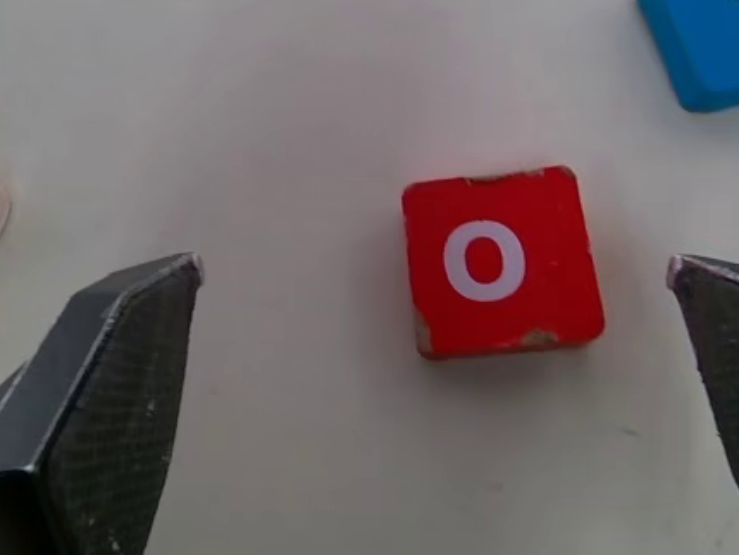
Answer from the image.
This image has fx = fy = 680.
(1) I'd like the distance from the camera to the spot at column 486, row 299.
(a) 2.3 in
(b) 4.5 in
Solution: b
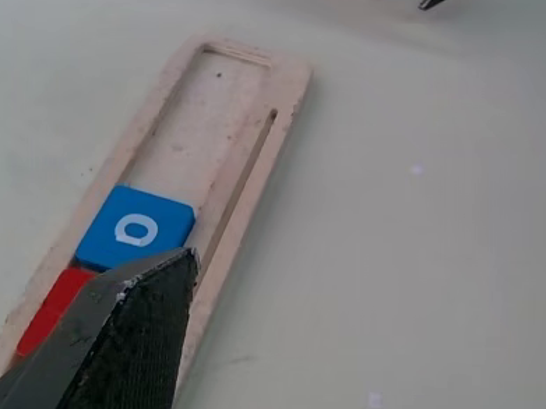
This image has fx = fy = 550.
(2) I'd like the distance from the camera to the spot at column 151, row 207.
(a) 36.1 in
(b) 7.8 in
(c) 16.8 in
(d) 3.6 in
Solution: b
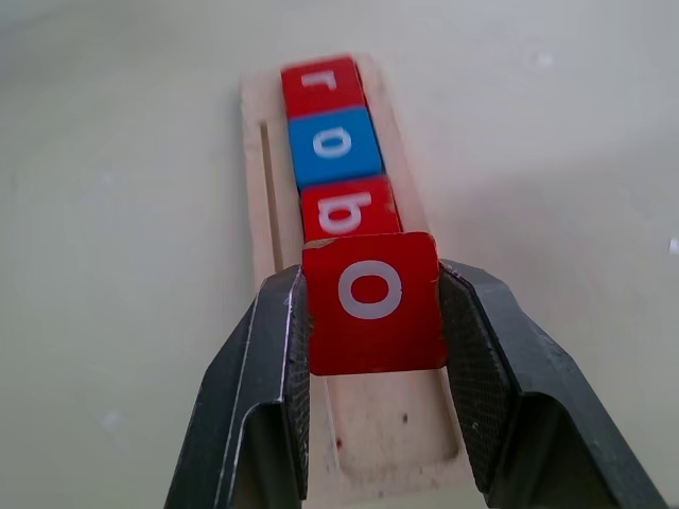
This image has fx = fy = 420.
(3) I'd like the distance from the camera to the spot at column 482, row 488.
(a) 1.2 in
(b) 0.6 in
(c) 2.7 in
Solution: c
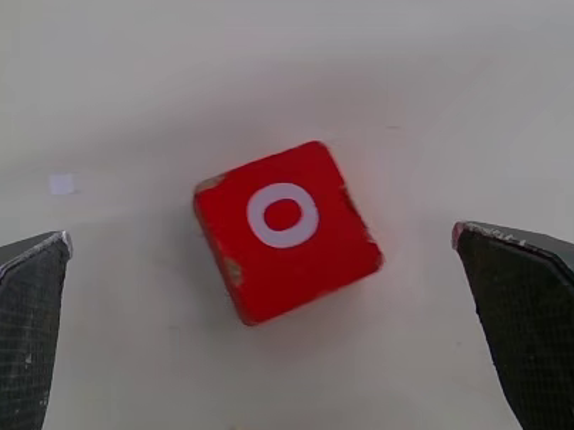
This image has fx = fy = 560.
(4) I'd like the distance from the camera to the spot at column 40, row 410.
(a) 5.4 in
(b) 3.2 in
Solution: b
